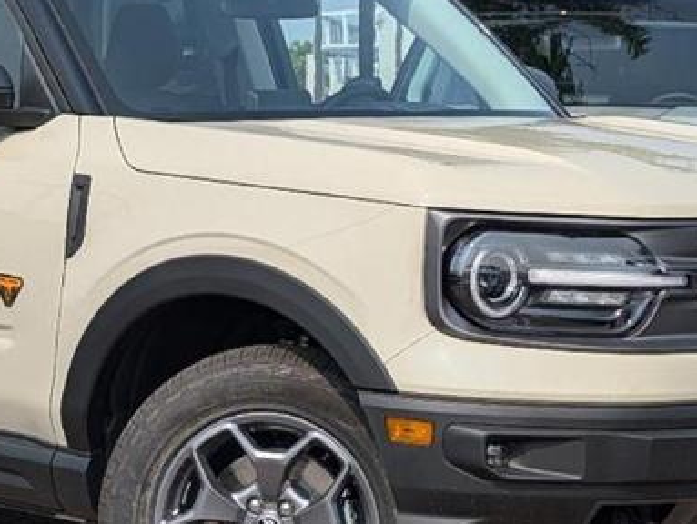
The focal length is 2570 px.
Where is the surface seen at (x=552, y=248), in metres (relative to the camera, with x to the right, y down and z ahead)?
(0.43, -0.03, 5.44)

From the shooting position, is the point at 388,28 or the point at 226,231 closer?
the point at 226,231

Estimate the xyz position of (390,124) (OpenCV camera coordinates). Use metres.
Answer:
(0.10, -0.34, 6.34)

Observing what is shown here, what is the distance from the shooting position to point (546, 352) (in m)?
5.39

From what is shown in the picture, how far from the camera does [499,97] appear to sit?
7.02m

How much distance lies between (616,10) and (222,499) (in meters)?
8.53

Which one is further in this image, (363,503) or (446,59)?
(446,59)

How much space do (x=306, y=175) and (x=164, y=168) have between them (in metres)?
0.41

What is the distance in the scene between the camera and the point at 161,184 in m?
5.93

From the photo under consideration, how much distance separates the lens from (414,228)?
5.46 m

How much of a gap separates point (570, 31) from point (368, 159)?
27.5 ft

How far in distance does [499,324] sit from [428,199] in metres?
0.30

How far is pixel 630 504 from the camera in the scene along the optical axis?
5.46 metres

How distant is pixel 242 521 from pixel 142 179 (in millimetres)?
831

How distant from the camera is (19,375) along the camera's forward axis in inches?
243

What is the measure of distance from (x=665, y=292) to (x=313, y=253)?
0.76 m

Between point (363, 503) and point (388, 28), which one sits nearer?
point (363, 503)

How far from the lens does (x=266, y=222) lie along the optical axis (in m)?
5.71

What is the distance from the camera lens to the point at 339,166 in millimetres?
5644

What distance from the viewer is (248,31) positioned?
6.62 metres

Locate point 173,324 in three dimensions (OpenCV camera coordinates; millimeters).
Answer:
(-416, 150, 6129)
